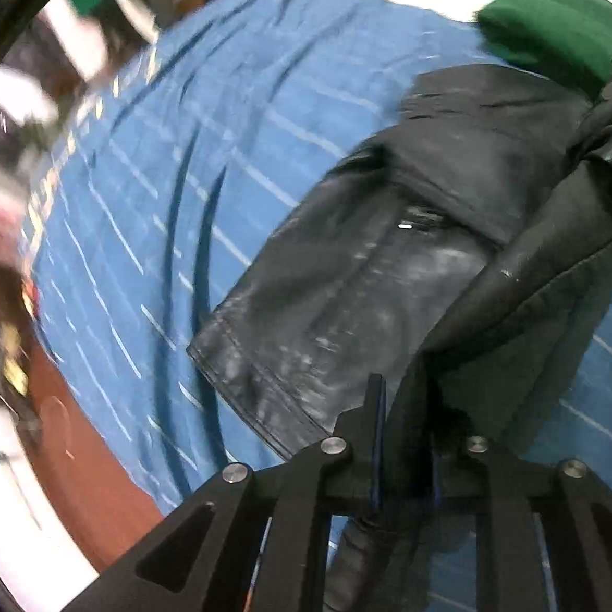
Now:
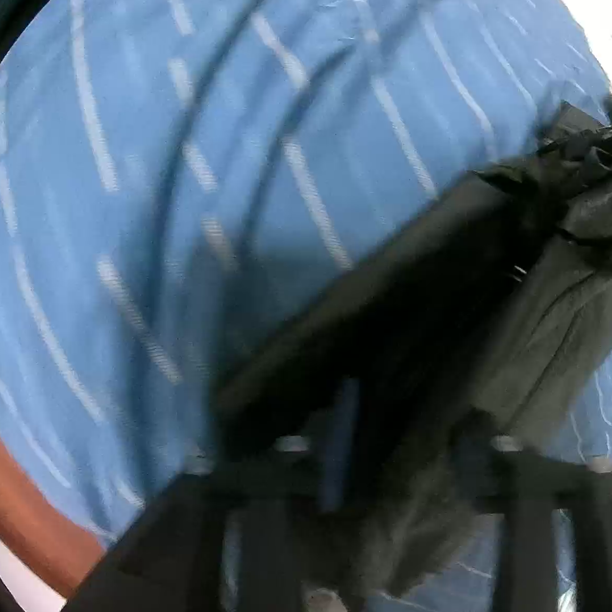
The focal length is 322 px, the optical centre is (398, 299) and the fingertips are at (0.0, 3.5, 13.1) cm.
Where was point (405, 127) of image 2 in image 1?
[273, 183]
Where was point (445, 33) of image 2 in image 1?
[288, 109]
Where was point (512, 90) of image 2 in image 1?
[353, 110]
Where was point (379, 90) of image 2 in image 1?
[252, 172]
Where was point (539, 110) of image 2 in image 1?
[388, 105]
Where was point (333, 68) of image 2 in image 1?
[222, 180]
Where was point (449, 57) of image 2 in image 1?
[295, 123]
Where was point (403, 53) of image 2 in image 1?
[261, 142]
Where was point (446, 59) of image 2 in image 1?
[291, 126]
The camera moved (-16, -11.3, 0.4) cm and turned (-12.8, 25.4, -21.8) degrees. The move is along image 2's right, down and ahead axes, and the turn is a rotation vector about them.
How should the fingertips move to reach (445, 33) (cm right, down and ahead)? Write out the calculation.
In image 1: (288, 109)
Lens distortion: too large to triangulate
Depth by eye ≈ 17.2 cm
Right of the camera ≈ 3.5 cm
Down from the camera ≈ -19.6 cm
From the fingertips = (right, down, depth) − fingertips = (3.5, -19.6, 17.2) − (0.0, 3.5, 13.1) = (3.5, -23.1, 4.1) cm
If I closed now, would that point be between the fingertips? no
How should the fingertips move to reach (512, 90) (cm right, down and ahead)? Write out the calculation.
In image 1: (353, 110)
Lens distortion: too large to triangulate
Depth by eye ≈ 20.7 cm
Right of the camera ≈ 9.2 cm
Down from the camera ≈ -16.9 cm
From the fingertips = (right, down, depth) − fingertips = (9.2, -16.9, 20.7) − (0.0, 3.5, 13.1) = (9.2, -20.4, 7.6) cm
If I closed now, would that point be between the fingertips? no
